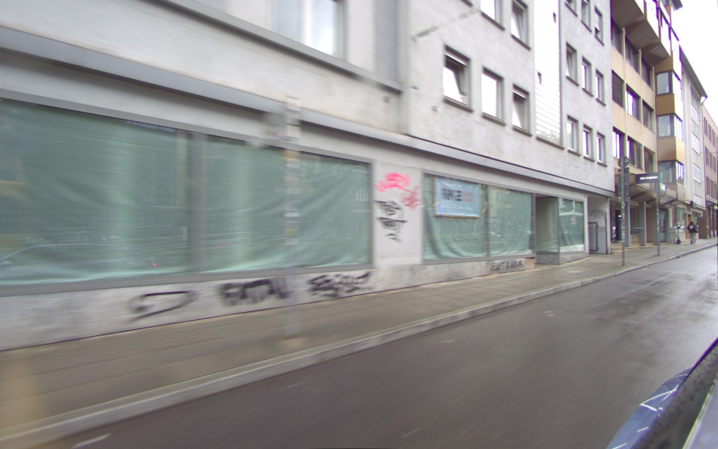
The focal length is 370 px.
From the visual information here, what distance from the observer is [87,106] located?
14.9 ft

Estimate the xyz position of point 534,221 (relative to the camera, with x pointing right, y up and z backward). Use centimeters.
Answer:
(603, -5, -1239)

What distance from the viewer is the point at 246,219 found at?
603 cm

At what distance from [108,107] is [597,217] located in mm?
20454

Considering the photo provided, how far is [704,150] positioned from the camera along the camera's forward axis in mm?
38979

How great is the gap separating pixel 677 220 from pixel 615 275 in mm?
24146

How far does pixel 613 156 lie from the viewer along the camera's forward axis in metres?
17.6

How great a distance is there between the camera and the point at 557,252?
13.9m

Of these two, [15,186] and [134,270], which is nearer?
[15,186]

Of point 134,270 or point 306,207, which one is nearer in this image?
point 134,270

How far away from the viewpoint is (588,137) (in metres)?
16.3

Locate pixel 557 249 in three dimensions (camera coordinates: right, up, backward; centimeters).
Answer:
(765, -106, -1400)

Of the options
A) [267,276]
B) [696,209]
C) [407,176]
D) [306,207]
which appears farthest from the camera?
[696,209]

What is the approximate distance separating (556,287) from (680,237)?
27284 millimetres

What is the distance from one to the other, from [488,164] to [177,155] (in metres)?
8.19

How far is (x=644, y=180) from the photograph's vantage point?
17613 mm

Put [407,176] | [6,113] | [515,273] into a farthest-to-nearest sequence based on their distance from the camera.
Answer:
[515,273], [407,176], [6,113]

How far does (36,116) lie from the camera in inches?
169

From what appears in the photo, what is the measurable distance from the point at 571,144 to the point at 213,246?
47.3 ft

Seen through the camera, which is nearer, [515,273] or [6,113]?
[6,113]

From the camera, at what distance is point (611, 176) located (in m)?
17.3

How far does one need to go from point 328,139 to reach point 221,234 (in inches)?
102

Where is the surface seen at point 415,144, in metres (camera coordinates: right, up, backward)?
(1.37, 1.62, -8.32)
